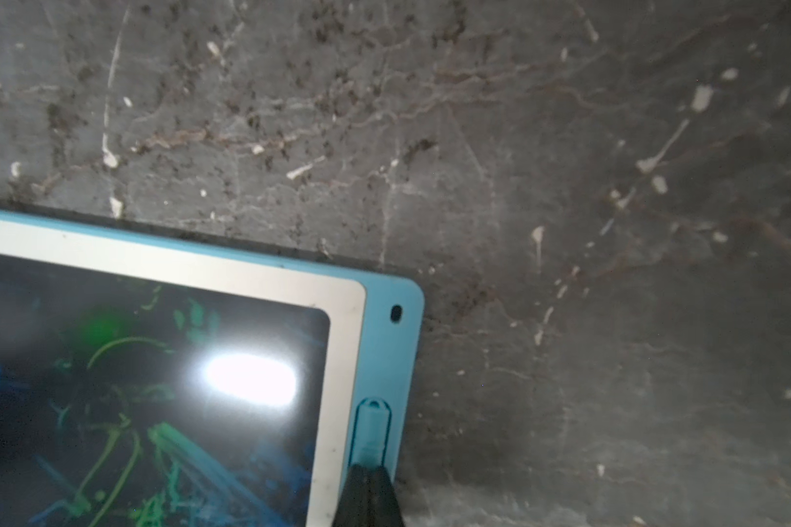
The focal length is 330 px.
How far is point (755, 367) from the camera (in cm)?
9.1
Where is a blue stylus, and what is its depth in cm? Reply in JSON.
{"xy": [371, 427], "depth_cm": 9.4}
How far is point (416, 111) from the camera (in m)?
0.084
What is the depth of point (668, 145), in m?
0.083
